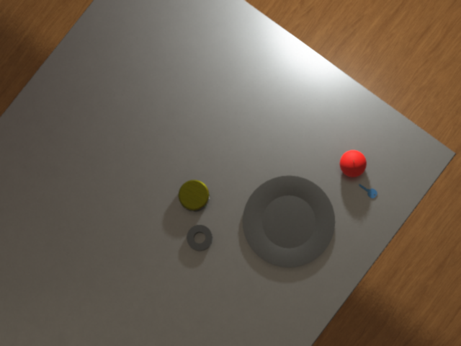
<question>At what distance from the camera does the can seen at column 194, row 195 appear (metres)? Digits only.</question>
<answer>3.64</answer>
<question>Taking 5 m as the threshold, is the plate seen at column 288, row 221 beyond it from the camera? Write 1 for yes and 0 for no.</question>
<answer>0</answer>
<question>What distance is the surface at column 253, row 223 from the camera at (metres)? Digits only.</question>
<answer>3.65</answer>
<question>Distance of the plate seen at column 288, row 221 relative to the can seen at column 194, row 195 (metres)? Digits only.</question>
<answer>0.27</answer>
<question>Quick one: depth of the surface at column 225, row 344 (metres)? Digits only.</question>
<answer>3.61</answer>
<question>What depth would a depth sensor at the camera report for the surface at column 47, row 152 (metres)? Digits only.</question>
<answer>3.72</answer>
